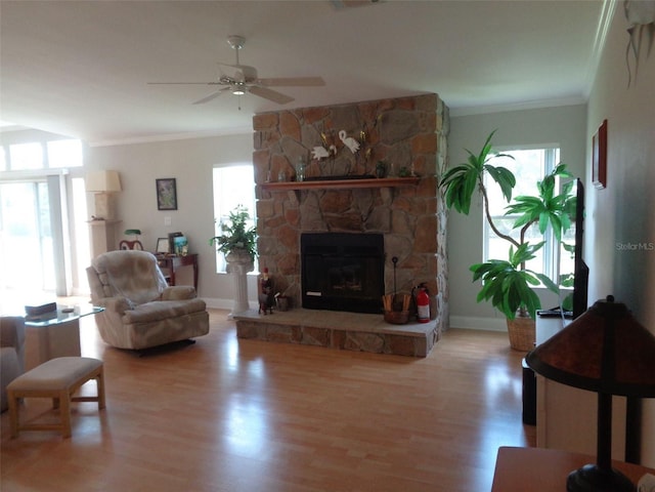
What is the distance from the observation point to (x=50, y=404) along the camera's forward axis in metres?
3.22

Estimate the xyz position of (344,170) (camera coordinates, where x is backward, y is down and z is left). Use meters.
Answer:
(-4.71, -0.80, -0.18)

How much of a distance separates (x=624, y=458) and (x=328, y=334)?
9.34 ft

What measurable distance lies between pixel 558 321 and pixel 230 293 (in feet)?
14.2

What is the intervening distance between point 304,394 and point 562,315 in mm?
1896

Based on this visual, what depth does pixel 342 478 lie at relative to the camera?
230 cm

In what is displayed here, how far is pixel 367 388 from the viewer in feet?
11.3

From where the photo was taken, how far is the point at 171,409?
10.3 feet

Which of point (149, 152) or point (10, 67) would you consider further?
point (149, 152)

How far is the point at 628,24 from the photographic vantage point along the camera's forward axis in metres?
1.88

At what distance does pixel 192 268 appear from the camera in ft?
20.7

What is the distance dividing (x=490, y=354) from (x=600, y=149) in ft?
7.17

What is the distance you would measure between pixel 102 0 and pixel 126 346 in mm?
3019

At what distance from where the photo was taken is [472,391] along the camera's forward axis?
3355 millimetres

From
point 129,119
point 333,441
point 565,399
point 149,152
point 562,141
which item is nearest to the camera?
point 565,399

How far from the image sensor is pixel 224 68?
3.47 m

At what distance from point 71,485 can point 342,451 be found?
56.3 inches

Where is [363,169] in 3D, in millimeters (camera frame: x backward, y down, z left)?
(-4613, -793, -378)

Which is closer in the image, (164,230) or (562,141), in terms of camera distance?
(562,141)

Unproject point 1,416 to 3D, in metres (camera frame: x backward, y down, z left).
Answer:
(-3.05, 1.17, 2.24)

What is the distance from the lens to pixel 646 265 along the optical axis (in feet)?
5.35

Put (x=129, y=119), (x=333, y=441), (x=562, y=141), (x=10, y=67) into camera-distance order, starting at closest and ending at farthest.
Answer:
(x=333, y=441) < (x=10, y=67) < (x=562, y=141) < (x=129, y=119)

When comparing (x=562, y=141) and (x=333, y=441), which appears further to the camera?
(x=562, y=141)
